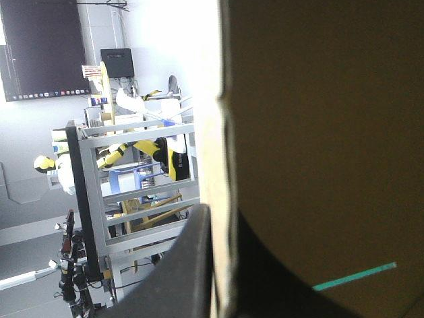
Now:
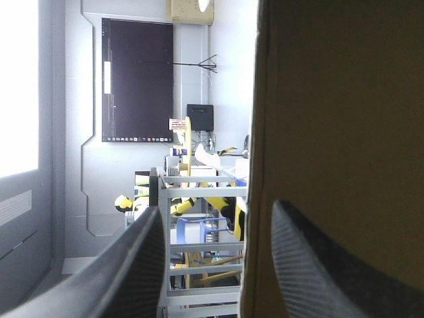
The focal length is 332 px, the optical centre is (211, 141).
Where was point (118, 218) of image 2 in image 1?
[43, 181]
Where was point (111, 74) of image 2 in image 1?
[2, 21]
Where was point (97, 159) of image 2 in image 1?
[5, 121]
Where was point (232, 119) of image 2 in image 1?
[152, 62]
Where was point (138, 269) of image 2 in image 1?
on the gripper
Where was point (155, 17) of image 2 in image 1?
out of view
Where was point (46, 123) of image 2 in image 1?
out of view
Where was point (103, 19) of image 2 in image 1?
out of view
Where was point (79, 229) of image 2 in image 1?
[0, 199]
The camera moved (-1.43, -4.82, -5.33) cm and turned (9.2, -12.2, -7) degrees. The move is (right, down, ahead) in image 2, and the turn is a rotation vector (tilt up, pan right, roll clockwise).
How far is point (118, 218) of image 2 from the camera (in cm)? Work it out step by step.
Match in image 1: (43, 181)
Lens distortion: small
Corrected for the turn = (43, 181) rotated by (-9.2, 12.2, 7) degrees = (115, 215)
Shift in x = 115 − 118 = -3 px, too small to triangulate
Depth ≈ 516.3 cm
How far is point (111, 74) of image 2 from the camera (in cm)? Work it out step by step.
Match in image 1: (2, 21)
Lens distortion: small
Corrected for the turn = (2, 21) rotated by (-9.2, 12.2, 7) degrees = (107, 70)
Shift in x = 107 − 111 = -4 px, too small to triangulate
Depth ≈ 495.4 cm
